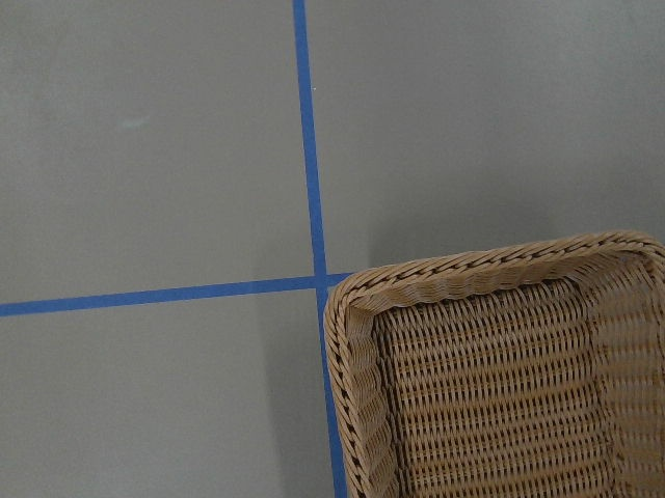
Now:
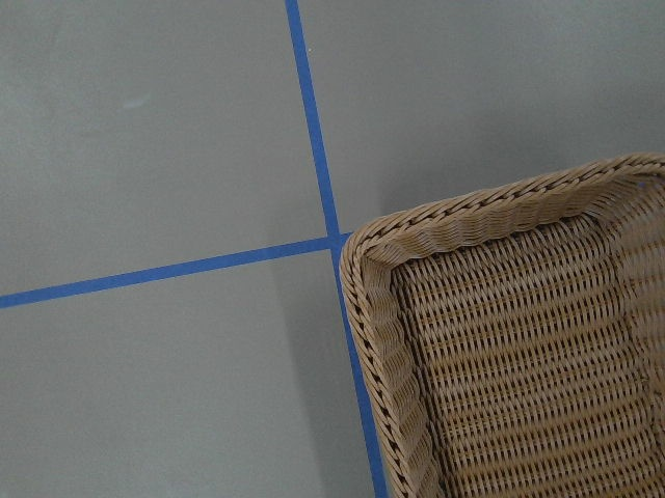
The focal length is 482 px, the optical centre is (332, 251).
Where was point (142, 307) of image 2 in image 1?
[122, 330]
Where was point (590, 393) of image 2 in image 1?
[556, 452]
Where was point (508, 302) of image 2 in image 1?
[485, 357]
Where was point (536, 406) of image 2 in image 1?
[503, 461]
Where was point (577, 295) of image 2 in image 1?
[552, 356]
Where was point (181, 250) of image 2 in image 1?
[166, 276]
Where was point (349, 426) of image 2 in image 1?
[319, 466]
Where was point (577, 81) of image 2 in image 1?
[570, 145]
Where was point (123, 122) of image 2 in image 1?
[119, 142]
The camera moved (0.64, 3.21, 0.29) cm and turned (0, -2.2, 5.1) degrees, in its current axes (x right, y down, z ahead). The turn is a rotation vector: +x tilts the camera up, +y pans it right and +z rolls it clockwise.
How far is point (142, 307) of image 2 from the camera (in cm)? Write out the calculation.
Same point in image 1: (122, 330)
Lens distortion: small
Without the rotation = (122, 330) rotated by (0, 2.2, -5.1) degrees = (151, 346)
Parallax in y = 346 - 307 = 39 px
Pixels from centre = 346 - 251 = 95 px
Depth = (focal length * move down - pixels from centre * move ahead) / parallax = (482 * 3.21 - 95 * 0.29) / 39 = (1547.22 - 27.55) / 39 = 1519.67 / 39 = 39.0 cm
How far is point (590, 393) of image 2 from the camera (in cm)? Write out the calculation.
Same point in image 1: (556, 452)
Lens distortion: small
Without the rotation = (556, 452) rotated by (0, 2.2, -5.1) degrees = (596, 434)
Parallax in y = 434 - 393 = 41 px
Pixels from centre = 434 - 251 = 183 px
Depth = (focal length * move down - pixels from centre * move ahead) / parallax = (482 * 3.21 - 183 * 0.29) / 41 = (1547.22 - 53.07) / 41 = 1494.15 / 41 = 36.4 cm
